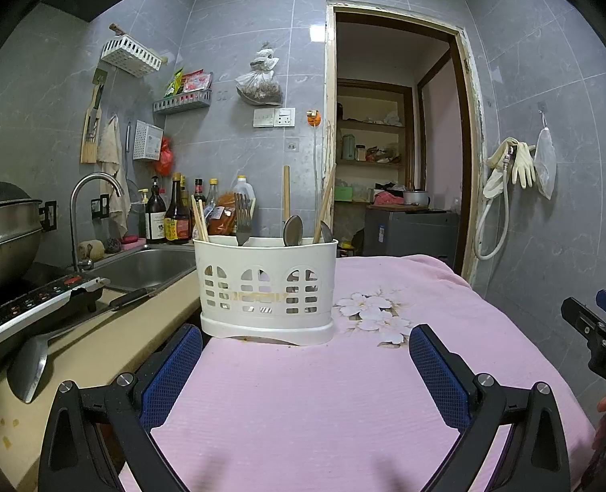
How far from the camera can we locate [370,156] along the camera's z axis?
2.144 metres

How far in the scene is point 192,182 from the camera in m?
0.986

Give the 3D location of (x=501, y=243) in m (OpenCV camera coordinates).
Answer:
(0.877, -0.021, 0.827)

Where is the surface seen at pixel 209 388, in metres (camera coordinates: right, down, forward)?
(-0.092, 0.139, 0.199)

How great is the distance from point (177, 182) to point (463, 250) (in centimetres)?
129.7

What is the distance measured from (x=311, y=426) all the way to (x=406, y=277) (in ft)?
1.492

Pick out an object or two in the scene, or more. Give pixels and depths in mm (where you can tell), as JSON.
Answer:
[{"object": "pink flower-printed cloth", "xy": [342, 407], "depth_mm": 185}, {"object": "white perforated plastic utensil caddy", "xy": [266, 289], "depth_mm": 281}, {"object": "steel fork", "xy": [242, 220]}, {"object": "beige counter", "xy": [101, 347], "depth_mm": 217}]

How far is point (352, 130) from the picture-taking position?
7.050ft

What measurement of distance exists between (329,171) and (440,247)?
88.2 centimetres

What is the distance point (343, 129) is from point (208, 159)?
1614 mm

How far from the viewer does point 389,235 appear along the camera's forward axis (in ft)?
4.329

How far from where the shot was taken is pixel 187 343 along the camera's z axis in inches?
3.53

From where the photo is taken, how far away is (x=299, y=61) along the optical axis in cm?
85.2

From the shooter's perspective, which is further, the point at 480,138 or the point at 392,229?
the point at 392,229

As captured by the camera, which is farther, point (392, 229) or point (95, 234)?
point (392, 229)

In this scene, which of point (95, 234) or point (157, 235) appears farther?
point (157, 235)

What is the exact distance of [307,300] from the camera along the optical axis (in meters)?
0.288

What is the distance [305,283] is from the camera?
0.283m
